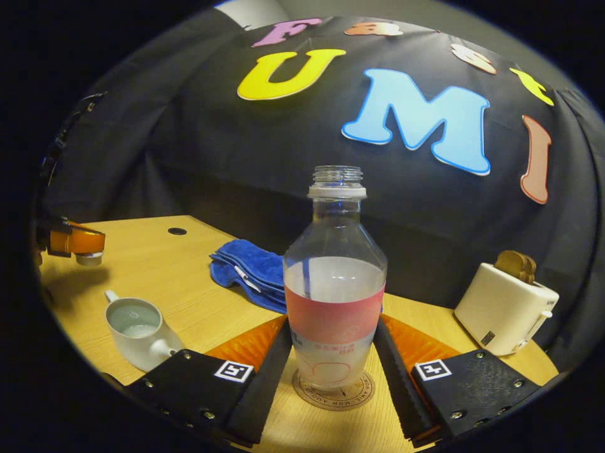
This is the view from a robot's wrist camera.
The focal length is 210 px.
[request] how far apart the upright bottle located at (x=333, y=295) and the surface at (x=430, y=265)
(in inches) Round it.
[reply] 16 in
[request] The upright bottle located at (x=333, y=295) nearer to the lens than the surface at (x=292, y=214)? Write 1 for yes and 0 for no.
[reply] 1
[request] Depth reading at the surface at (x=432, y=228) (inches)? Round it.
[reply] 15 in
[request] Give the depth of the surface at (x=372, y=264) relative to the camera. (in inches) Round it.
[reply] 4 in
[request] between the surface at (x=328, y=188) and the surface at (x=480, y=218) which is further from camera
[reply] The surface at (x=480, y=218)
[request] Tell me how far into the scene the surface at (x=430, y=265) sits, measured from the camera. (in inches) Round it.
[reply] 15 in
